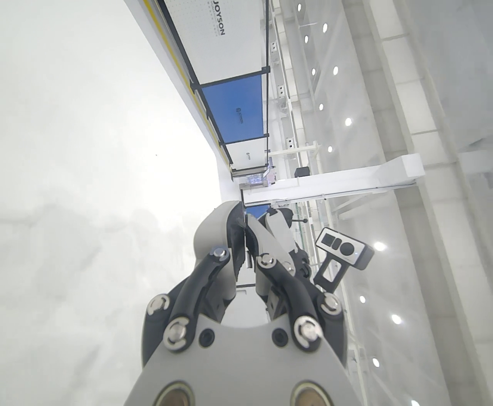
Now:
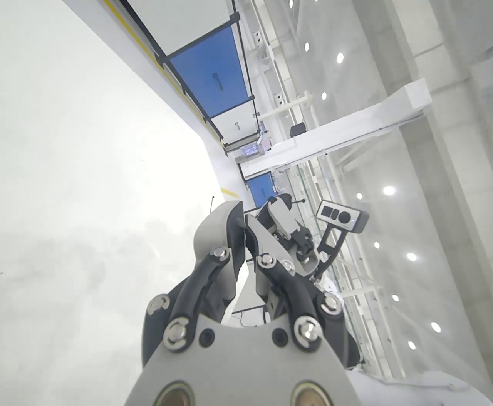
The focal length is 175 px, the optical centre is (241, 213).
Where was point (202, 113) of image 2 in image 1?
[218, 138]
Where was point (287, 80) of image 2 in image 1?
[299, 129]
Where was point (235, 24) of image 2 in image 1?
[265, 74]
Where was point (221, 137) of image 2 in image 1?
[230, 162]
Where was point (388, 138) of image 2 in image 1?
[383, 197]
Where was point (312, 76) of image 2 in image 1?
[321, 131]
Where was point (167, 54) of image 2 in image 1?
[201, 83]
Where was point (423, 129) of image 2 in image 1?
[417, 196]
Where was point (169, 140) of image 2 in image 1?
[189, 148]
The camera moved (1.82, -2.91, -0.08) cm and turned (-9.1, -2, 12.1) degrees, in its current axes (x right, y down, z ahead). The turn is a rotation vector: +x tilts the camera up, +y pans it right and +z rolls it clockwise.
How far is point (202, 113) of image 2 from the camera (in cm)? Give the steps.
Match in image 1: (218, 138)
Lens distortion: small
Corrected for the turn = (218, 138) rotated by (9.1, 2, -12.1) degrees = (203, 110)
Parallax in y = 110 − 113 = -3 px, too small to triangulate
Depth ≈ 256.6 cm
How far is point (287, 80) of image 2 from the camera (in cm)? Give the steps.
Match in image 1: (299, 129)
Lens distortion: small
Corrected for the turn = (299, 129) rotated by (9.1, 2, -12.1) degrees = (288, 78)
Parallax in y = 78 − 80 = -2 px, too small to triangulate
Depth ≈ 430.2 cm
